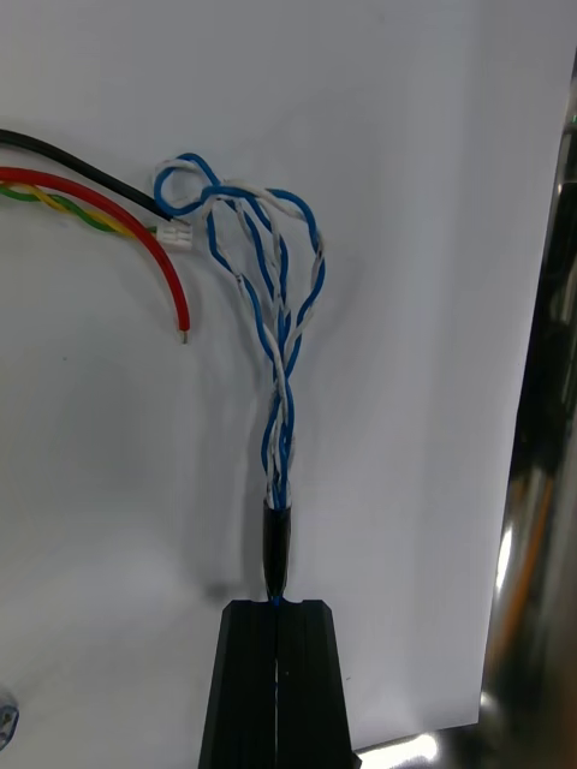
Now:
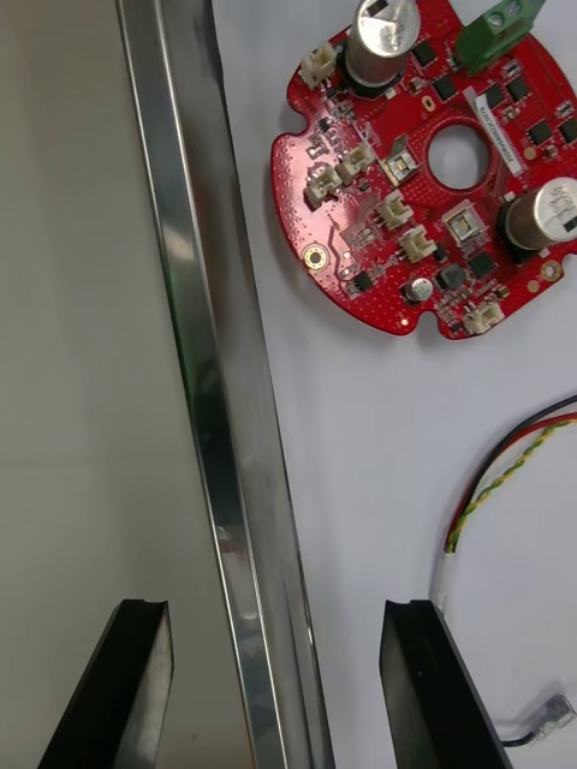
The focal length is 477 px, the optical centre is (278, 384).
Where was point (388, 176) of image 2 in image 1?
out of view
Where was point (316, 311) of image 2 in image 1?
out of view
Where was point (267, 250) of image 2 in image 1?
out of view
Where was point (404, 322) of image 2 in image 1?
out of view
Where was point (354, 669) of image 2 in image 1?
out of view
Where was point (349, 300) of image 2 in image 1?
out of view
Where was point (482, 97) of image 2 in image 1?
out of view
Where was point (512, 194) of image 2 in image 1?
out of view
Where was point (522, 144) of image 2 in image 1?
out of view
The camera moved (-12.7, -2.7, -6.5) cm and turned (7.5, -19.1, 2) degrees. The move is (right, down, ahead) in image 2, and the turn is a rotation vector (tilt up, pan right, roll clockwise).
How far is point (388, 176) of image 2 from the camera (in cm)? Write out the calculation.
Same point in image 1: out of view, so can't triangulate
Depth by eye ≈ 13.0 cm
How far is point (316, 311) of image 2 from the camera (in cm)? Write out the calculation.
Same point in image 1: out of view, so can't triangulate
Depth by eye ≈ 14.9 cm
